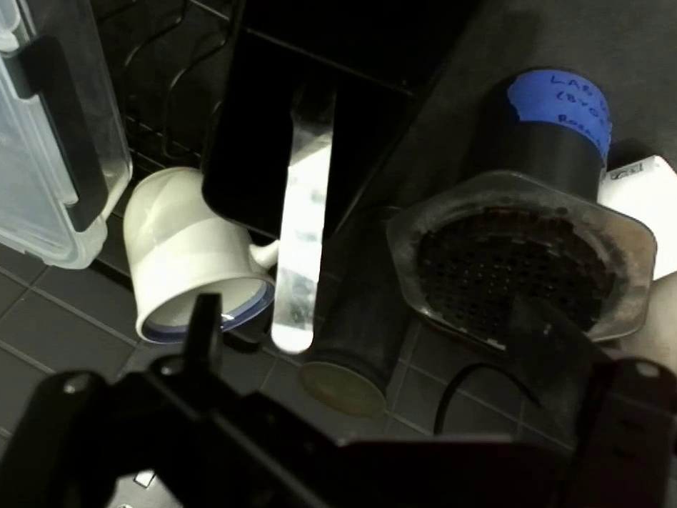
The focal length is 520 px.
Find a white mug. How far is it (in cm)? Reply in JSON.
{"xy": [191, 243], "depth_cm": 30.9}
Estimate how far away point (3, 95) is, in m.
0.21
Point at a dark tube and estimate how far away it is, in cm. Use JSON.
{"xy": [362, 315], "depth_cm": 33.6}
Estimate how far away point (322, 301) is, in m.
0.43
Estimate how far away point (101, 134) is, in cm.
27.6
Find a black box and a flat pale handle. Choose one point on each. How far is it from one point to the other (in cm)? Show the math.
Black box: at (255, 158), depth ~ 18.9 cm
Flat pale handle: at (306, 236), depth ~ 20.3 cm
Difference in the image plane ~ 3.4 cm
Depth difference = 20.3 - 18.9 = 1.4 cm
Distance = sqrt(difference in the image plane**2 + depth difference**2) = sqrt(3.4**2 + 1.4**2) = 3.7 cm
